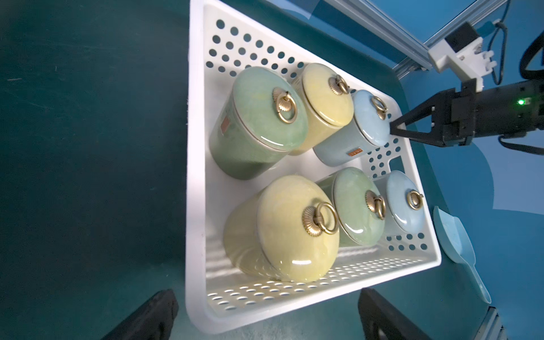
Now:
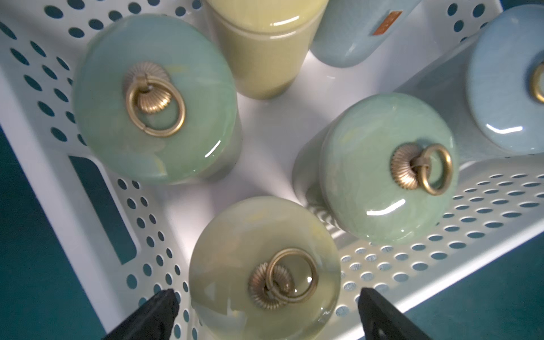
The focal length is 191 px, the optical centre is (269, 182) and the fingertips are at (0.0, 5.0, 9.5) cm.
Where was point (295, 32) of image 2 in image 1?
[329, 126]
